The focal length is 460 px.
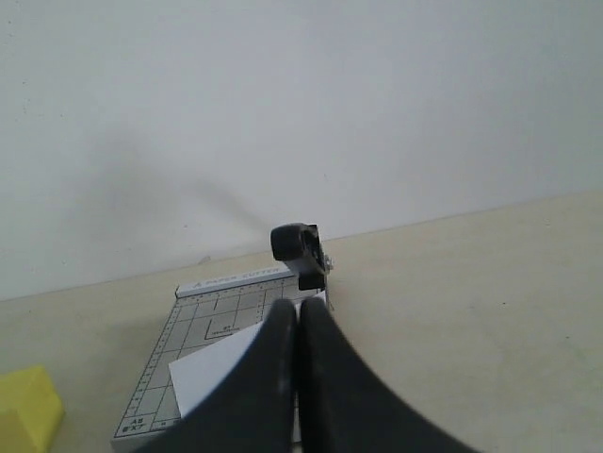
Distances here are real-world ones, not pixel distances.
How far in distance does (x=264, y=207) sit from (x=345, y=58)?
9.44 inches

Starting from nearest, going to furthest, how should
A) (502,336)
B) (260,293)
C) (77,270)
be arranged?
(502,336)
(260,293)
(77,270)

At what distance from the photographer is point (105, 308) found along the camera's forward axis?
2.211ft

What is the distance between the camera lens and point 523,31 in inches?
22.76

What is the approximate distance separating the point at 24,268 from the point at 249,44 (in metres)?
0.518

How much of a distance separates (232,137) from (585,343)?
47.5 centimetres

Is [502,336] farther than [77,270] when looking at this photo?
No

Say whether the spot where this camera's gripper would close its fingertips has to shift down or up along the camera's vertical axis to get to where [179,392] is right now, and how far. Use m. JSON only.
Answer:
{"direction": "down", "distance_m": 0.132}

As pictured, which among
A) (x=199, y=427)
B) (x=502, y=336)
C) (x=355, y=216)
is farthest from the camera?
(x=355, y=216)

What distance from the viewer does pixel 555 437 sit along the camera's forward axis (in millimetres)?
333

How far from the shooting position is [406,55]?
597 millimetres

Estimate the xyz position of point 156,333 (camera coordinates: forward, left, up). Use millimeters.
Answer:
(579, 177, -158)

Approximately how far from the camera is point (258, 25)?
59.4 cm

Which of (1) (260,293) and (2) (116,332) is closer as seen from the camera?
(1) (260,293)

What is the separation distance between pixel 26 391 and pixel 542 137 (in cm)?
66.2

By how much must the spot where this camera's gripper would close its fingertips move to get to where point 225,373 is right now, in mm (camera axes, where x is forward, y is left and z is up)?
(303, 67, -119)

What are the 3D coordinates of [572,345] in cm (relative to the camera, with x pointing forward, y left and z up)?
(40.8, -23.7, -12.1)

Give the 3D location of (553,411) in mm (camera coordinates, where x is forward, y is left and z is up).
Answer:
(353, -191, -155)

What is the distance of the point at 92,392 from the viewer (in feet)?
1.649

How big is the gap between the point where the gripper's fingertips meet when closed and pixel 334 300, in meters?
0.444

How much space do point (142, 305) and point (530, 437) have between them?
0.501 meters

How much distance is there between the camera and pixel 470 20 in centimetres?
57.7

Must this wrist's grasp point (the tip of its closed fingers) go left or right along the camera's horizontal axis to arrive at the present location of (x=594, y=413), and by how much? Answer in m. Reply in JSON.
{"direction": "right", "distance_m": 0.217}

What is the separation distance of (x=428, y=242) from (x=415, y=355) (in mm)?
223

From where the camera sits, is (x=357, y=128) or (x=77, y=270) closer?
(x=357, y=128)

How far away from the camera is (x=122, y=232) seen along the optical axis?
28.57 inches

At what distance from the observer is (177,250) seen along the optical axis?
2.404 ft
